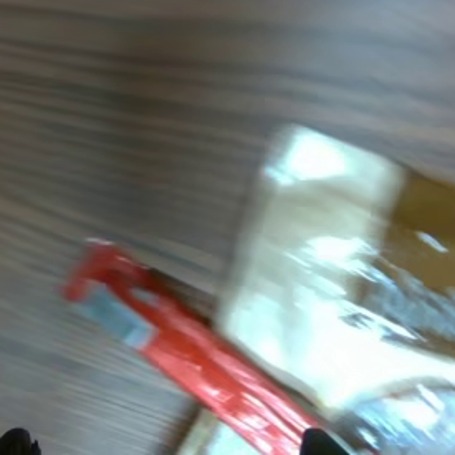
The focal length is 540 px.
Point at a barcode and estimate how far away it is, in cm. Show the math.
Location: (101, 306)
Opposite edges: (86, 294), (148, 341)
Span in pixels = √((148 − 86)² + (341 − 294)²) = 78 px
True span ≈ 3.4 cm
Distance = focal length × true span / span in pixels = 540 × 3.4 / 78 = 23.5 cm
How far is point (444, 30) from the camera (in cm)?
18.5
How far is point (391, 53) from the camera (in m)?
0.189
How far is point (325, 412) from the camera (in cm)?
23.2
